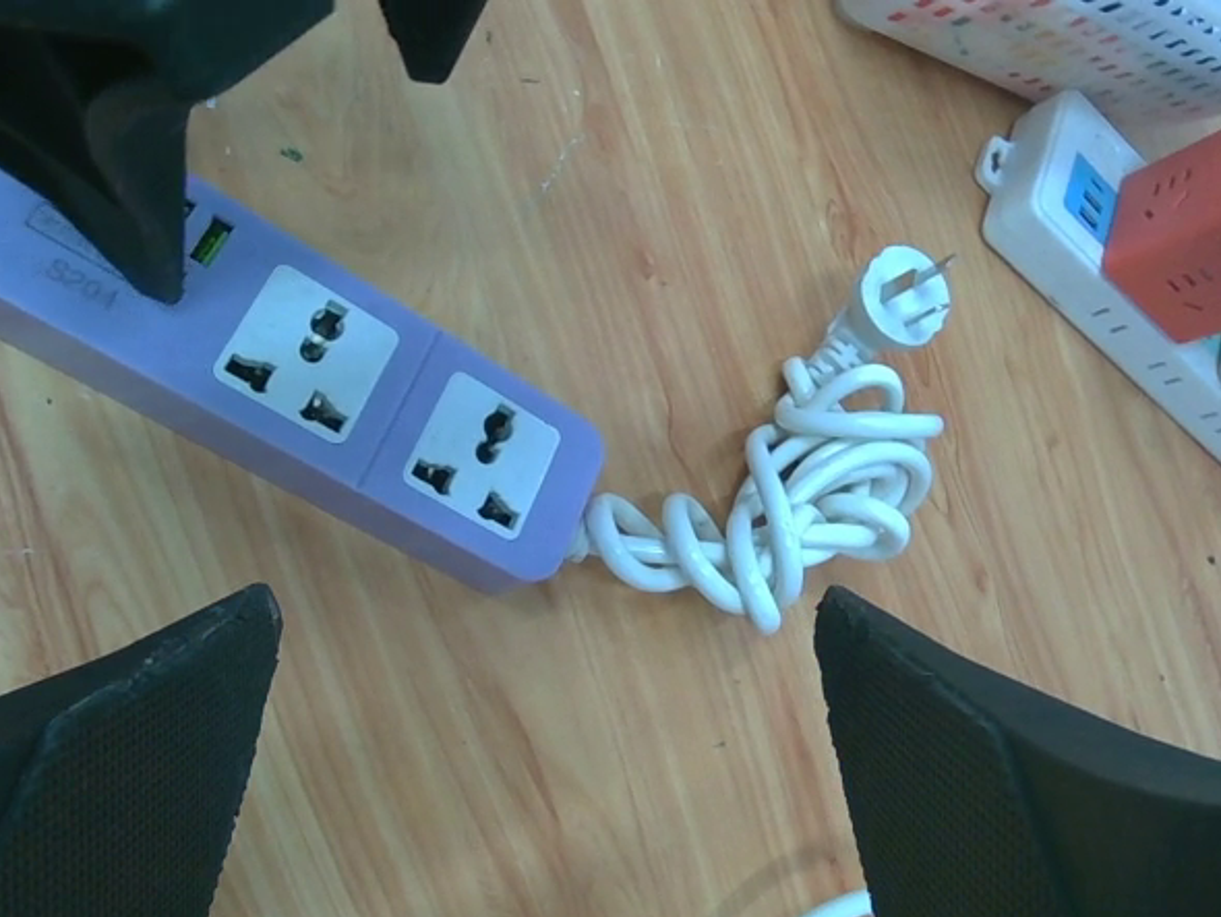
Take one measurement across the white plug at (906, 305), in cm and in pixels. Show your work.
True size: about 3.2 cm
Edges: (861, 278), (940, 327)
Size in pixels = sqrt((940 - 861)^2 + (327 - 278)^2) = 93 px
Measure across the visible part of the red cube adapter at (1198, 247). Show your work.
True size: about 8.1 cm
Edges: (1196, 338), (1201, 140)
Size in pixels = sqrt((1201 - 1196)^2 + (338 - 140)^2) = 198 px
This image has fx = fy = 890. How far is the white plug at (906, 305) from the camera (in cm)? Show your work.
Distance from the camera = focal length * true size / size in pixels = 890 * 3.2 / 93 = 30.6 cm
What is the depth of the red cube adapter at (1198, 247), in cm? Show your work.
Distance from the camera = focal length * true size / size in pixels = 890 * 8.1 / 198 = 36.4 cm
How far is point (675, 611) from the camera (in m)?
0.283
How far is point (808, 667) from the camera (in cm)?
30.3
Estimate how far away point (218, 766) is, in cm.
12.6
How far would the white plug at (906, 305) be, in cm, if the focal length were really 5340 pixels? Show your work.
Distance from the camera = focal length * true size / size in pixels = 5340 * 3.2 / 93 = 183.7 cm
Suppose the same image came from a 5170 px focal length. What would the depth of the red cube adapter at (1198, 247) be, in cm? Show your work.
Distance from the camera = focal length * true size / size in pixels = 5170 * 8.1 / 198 = 211.5 cm
